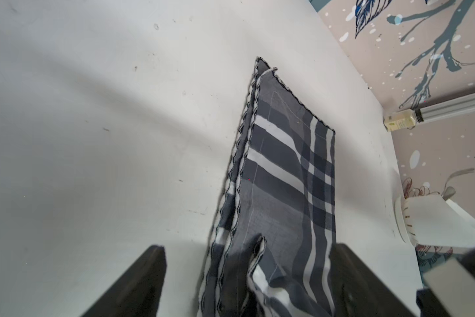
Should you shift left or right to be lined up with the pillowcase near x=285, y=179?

right

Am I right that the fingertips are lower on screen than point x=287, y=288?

no

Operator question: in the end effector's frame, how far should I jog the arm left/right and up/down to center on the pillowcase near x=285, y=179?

43 millimeters right, 83 millimeters down

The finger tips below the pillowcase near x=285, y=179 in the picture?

yes

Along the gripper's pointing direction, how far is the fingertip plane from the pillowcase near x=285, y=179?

about 147 millimeters

